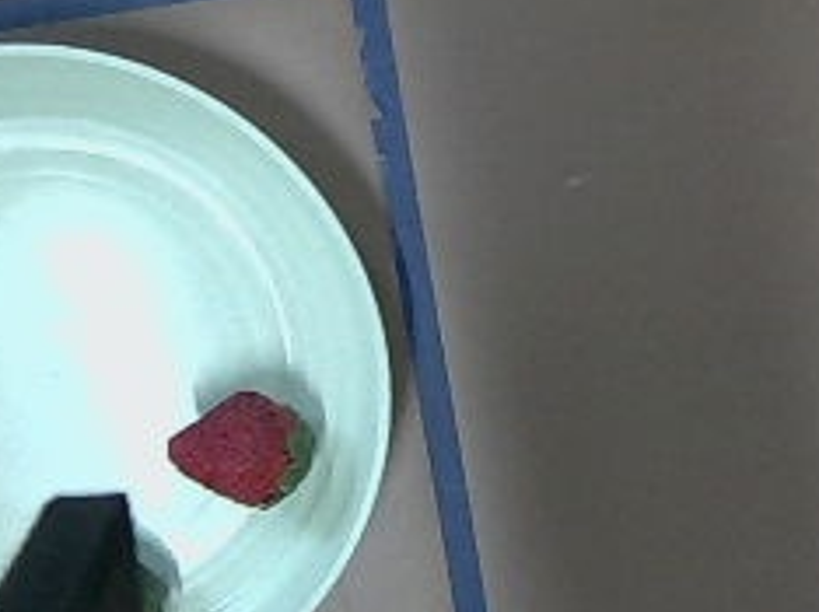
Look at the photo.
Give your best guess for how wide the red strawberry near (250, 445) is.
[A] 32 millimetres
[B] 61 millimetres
[A]
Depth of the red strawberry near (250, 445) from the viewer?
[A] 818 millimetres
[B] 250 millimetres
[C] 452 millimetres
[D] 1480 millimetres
[C]
